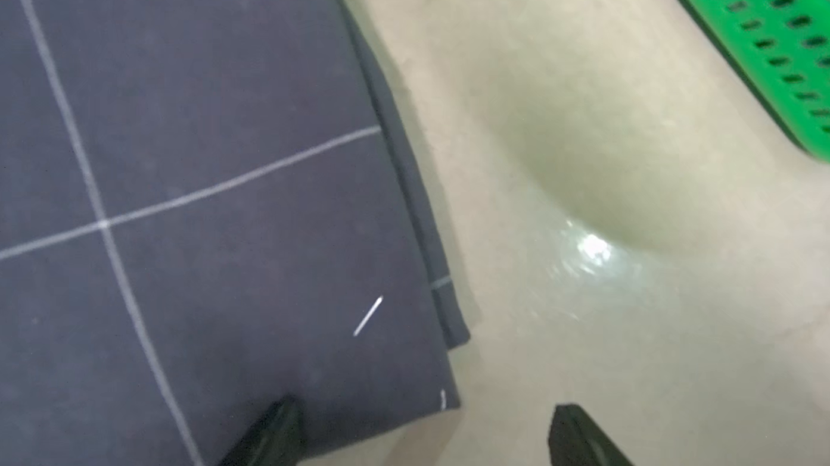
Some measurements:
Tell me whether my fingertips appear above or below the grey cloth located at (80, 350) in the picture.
Below

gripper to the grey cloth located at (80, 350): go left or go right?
Left

